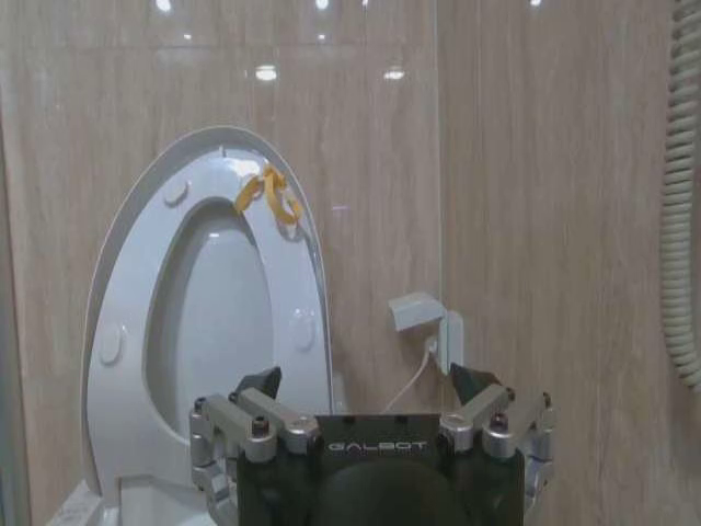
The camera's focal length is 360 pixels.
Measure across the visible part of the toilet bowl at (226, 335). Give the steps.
Real span ≈ 38.4 cm
Edges: (86, 315), (329, 350)
Span in the image = sqrt((329 - 86)^2 + (350 - 315)^2) = 246 px
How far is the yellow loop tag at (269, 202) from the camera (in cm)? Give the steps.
Real span ≈ 9.7 cm
Edges: (248, 181), (291, 224)
Span in the image = sqrt((291 - 248)^2 + (224 - 181)^2) = 61 px
Distance from the camera = focal length * real span / span in the image = 360 * 9.7 / 61 = 57.2 cm
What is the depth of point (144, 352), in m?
0.552
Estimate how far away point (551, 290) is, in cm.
46.8
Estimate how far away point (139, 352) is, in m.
0.547
